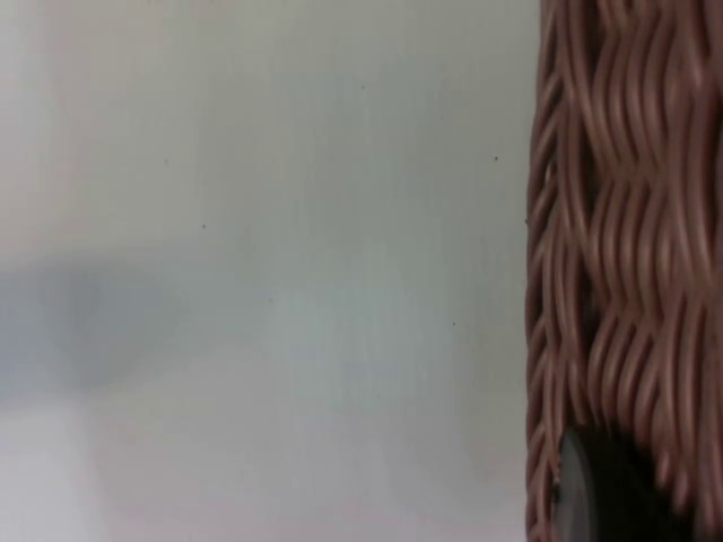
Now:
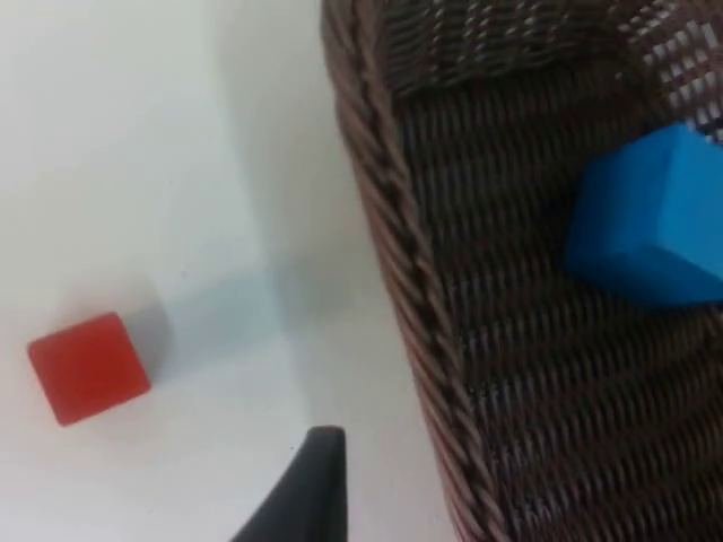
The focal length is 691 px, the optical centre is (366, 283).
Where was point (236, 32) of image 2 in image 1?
out of view
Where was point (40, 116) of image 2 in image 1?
out of view
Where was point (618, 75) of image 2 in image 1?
out of view
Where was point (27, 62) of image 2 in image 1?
out of view
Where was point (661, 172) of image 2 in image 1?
out of view
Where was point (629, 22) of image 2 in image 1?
out of view
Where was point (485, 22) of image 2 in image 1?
out of view
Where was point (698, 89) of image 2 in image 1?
out of view
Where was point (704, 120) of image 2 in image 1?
out of view
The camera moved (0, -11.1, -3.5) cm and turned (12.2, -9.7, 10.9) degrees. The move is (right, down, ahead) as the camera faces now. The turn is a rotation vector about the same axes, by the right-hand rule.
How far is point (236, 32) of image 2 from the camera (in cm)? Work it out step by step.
In image 1: out of view, so can't triangulate
Depth ≈ 27.7 cm
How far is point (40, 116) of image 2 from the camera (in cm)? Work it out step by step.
In image 1: out of view, so can't triangulate
Depth ≈ 25.3 cm
